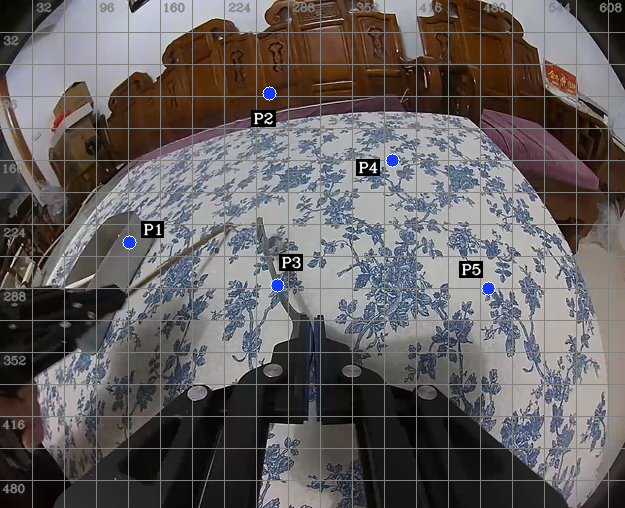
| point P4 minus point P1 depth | 5.1 cm |
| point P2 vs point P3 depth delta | 76.0 cm |
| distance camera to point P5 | 16.3 cm |
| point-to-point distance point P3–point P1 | 22.5 cm |
